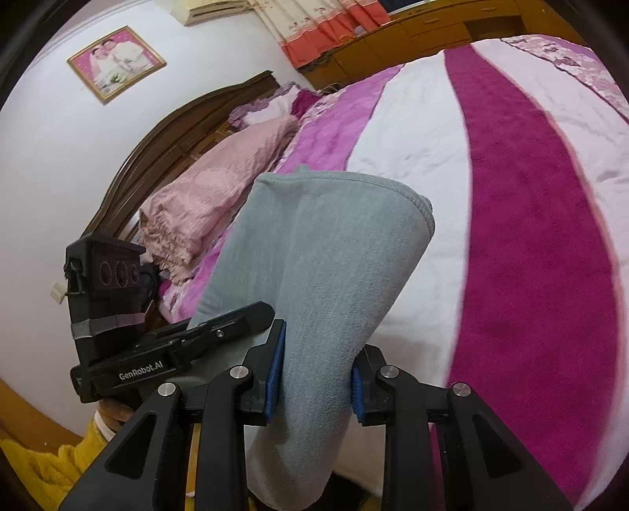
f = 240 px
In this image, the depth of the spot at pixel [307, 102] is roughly 150 cm.
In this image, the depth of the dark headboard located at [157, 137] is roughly 108 cm.
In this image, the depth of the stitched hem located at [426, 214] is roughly 10 cm.
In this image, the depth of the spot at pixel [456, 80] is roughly 47 cm.
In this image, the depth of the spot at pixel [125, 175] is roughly 97 cm.
